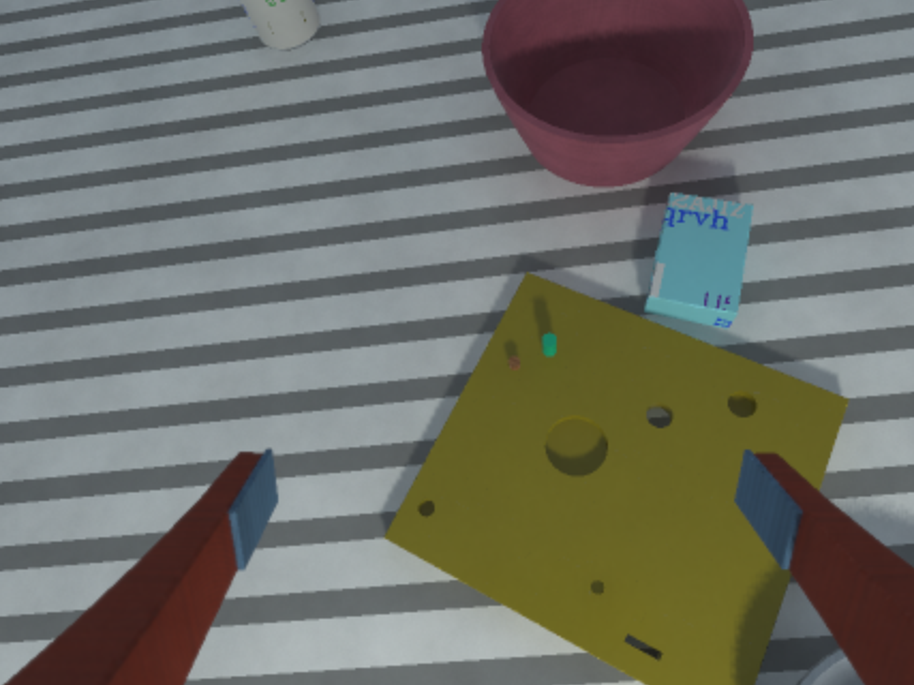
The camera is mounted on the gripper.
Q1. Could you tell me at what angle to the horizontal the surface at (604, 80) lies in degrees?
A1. 0

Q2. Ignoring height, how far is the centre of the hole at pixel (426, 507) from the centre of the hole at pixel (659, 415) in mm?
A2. 142

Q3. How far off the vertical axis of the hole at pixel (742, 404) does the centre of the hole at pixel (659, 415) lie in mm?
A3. 46

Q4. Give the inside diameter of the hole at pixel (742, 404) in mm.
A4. 16

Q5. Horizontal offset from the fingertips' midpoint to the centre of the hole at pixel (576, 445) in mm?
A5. 59

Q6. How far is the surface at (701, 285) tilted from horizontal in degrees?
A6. 0

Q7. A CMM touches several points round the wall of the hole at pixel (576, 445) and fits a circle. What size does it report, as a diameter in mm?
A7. 35

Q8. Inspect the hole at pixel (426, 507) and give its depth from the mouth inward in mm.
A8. 5

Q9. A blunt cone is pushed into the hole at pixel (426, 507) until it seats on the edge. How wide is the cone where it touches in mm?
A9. 10

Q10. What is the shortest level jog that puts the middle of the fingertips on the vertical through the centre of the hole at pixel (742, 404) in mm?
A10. 141

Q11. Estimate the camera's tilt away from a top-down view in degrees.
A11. 24

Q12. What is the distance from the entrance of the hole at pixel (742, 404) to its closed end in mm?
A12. 7

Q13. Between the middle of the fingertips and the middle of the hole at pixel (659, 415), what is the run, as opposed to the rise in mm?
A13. 101

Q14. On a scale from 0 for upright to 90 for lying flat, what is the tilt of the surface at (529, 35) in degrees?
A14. 18

